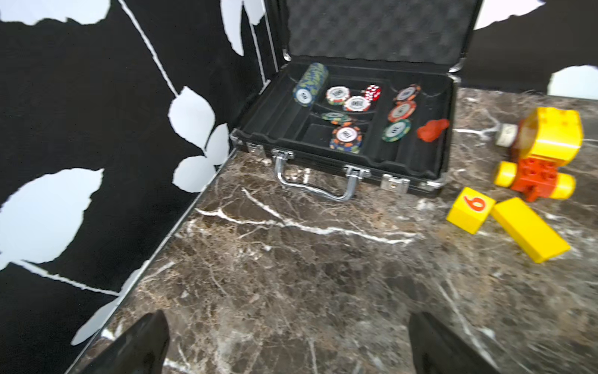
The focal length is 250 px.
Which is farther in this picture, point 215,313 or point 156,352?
point 215,313

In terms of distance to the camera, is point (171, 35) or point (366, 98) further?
point (366, 98)

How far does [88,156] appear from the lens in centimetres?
25.1

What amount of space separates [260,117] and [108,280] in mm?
294

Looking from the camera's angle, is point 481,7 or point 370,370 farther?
point 481,7

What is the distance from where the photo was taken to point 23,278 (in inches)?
8.86

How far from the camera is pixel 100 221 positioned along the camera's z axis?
0.28 meters

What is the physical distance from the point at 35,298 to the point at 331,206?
0.32 metres

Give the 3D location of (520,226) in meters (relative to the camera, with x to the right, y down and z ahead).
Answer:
(0.217, 0.036, 0.260)

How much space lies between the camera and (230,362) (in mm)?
231

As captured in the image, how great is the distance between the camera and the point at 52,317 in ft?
0.82

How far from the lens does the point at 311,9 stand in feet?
1.34

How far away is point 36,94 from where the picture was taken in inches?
8.09

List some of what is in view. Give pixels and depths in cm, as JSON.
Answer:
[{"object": "open black case", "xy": [321, 162], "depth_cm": 32.6}]

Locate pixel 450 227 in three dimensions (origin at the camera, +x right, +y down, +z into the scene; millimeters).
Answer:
(163, 41, 282)

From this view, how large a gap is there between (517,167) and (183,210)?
1.393ft

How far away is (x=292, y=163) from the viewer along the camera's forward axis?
1.179 feet

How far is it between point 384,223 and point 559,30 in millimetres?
328
